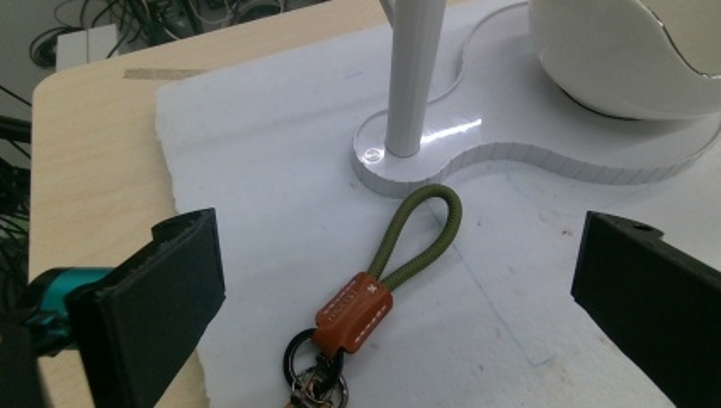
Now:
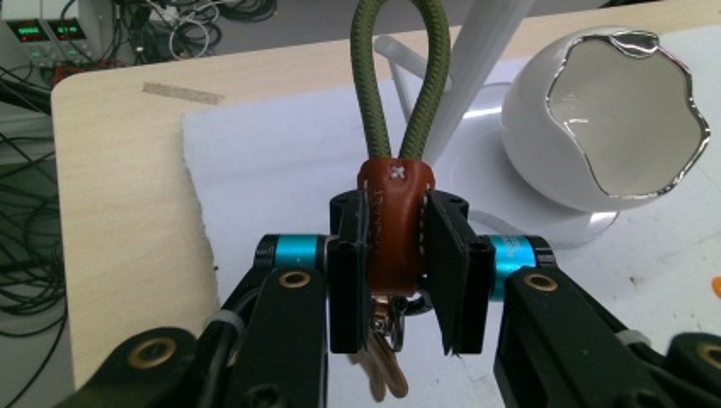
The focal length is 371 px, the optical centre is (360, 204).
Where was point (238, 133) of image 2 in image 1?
[216, 98]
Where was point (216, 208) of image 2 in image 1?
[188, 178]
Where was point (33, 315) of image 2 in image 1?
hidden
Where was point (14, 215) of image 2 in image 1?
hidden
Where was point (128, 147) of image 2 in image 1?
[105, 132]
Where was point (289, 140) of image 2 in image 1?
[274, 98]
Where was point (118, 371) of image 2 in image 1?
on the gripper
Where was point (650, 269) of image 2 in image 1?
out of view
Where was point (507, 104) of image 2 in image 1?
out of view
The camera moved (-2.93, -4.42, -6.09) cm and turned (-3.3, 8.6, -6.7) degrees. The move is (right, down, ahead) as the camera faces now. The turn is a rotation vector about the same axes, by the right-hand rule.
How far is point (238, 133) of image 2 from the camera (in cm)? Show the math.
Same point in image 1: (216, 98)
Lens distortion: small
Without the rotation = (216, 98) rotated by (3.3, -8.6, 6.7) degrees = (160, 45)
Disparity in y = 45 − 133 = -88 px
Pixels from centre = 45 − 204 = -159 px
Depth = (focal length × move down − pixels from centre × move ahead) ÷ disparity = (371 × (-4.42) − (-159) × (-6.09)) ÷ (-88) = (-1639.82 − 968.31) ÷ (-88) = -2608.13 ÷ (-88) = 29.6 cm
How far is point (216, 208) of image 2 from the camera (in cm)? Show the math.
Same point in image 1: (188, 178)
Lens distortion: small
Without the rotation = (188, 178) rotated by (3.3, -8.6, 6.7) degrees = (119, 128)
Disparity in x = 119 − 216 = -97 px
Pixels from centre = 119 − 360 = -241 px
Depth = (focal length × move right − pixels from centre × move ahead) ÷ disparity = (371 × (-2.93) − (-241) × (-6.09)) ÷ (-97) = (-1087.03 − 1467.69) ÷ (-97) = -2554.72 ÷ (-97) = 26.3 cm
